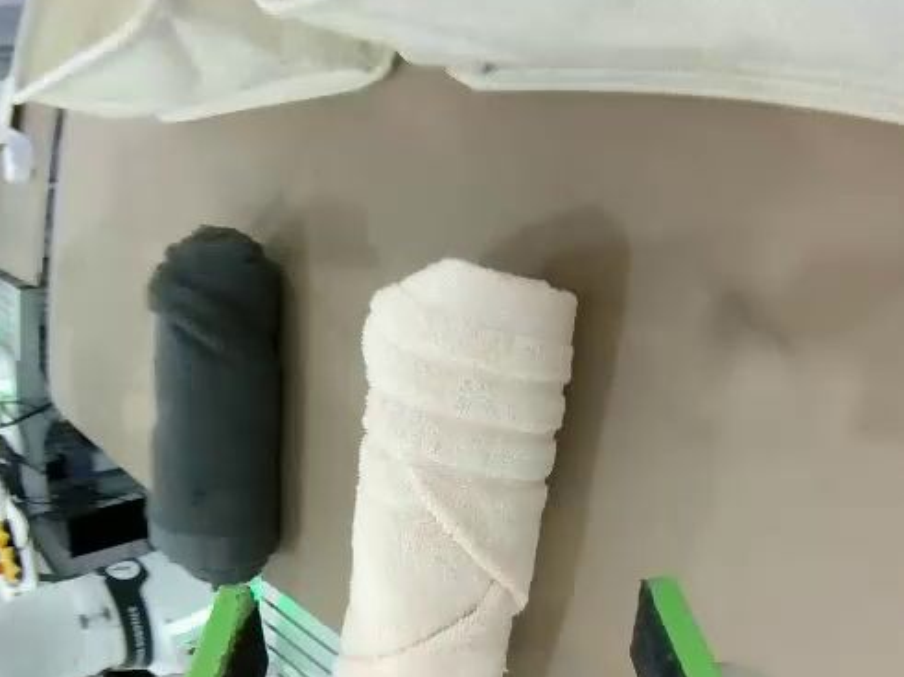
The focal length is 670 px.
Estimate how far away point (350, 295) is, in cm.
34.8
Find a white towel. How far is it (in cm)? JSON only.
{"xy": [466, 344], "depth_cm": 22.5}
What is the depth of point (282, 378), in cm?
39.6
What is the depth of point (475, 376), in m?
0.227
